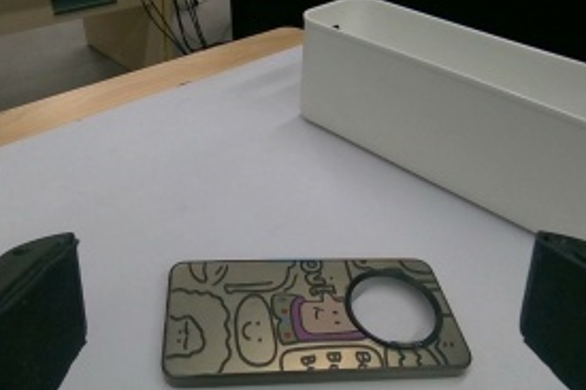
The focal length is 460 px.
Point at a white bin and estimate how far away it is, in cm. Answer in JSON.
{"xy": [546, 135], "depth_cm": 29.2}
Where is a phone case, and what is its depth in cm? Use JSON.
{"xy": [265, 327], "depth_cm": 25.1}
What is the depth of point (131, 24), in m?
1.669
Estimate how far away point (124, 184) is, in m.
0.355
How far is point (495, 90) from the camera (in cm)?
29.9
